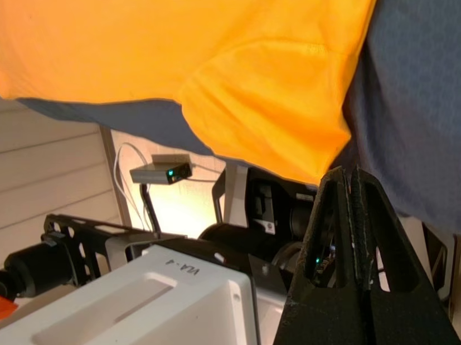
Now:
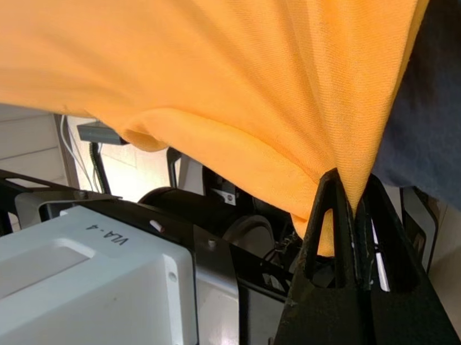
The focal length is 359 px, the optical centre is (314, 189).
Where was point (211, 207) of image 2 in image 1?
[257, 237]
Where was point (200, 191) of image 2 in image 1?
[244, 223]
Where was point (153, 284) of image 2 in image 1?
[223, 304]
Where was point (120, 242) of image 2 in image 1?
[194, 272]
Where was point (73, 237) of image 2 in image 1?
[158, 271]
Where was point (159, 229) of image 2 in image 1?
[222, 260]
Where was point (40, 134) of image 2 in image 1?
[98, 180]
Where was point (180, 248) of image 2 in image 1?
[240, 274]
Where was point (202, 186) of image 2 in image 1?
[245, 218]
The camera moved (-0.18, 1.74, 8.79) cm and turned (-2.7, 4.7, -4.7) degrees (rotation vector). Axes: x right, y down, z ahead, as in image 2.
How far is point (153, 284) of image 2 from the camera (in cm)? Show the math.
Same point in image 1: (223, 304)
Lens distortion: small
Without the rotation = (223, 304) rotated by (2.7, -4.7, 4.7) degrees = (184, 279)
Parallax in x = 184 - 153 = 31 px
Pixels from centre = 184 - 314 = -130 px
Depth = (focal length · move right - pixels from centre · move ahead) / parallax = (359 · (-0.18) - (-130) · 8.79) / 31 = (-64.62 - (-1142.7)) / 31 = 1078.08 / 31 = 34.8 cm
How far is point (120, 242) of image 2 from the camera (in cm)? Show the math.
Same point in image 1: (194, 272)
Lens distortion: small
Without the rotation = (194, 272) rotated by (2.7, -4.7, 4.7) degrees = (156, 245)
Parallax in x = 156 - 120 = 36 px
Pixels from centre = 156 - 314 = -158 px
Depth = (focal length · move right - pixels from centre · move ahead) / parallax = (359 · (-0.18) - (-158) · 8.79) / 36 = (-64.62 - (-1388.82)) / 36 = 1324.2 / 36 = 36.8 cm
